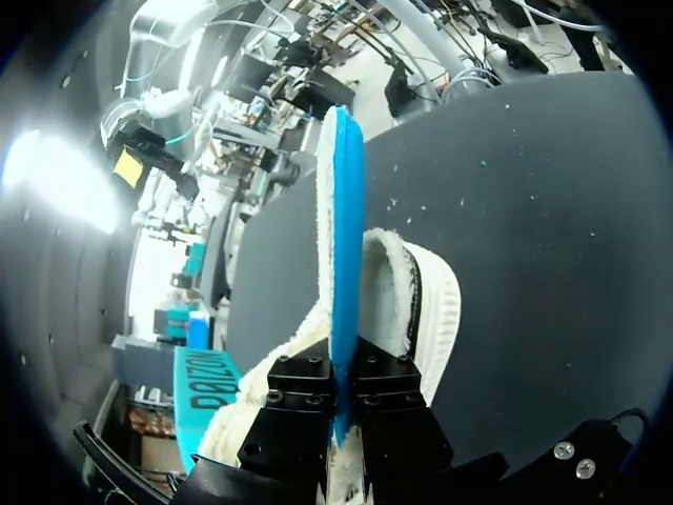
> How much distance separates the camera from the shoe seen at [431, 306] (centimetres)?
11.1 cm
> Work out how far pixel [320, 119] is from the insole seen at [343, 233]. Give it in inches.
89.5 in
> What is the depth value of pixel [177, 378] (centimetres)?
27.4 cm
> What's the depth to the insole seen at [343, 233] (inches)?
2.7 in
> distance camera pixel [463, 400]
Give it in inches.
4.1 in
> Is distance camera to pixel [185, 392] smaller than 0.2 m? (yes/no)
no
